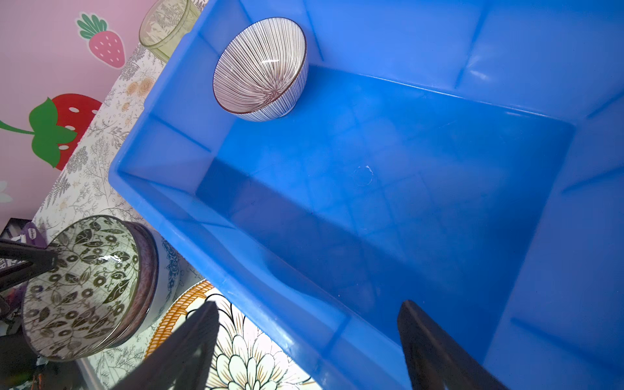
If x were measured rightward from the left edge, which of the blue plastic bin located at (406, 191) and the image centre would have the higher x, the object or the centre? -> the object
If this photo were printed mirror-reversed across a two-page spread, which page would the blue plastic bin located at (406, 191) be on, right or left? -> left
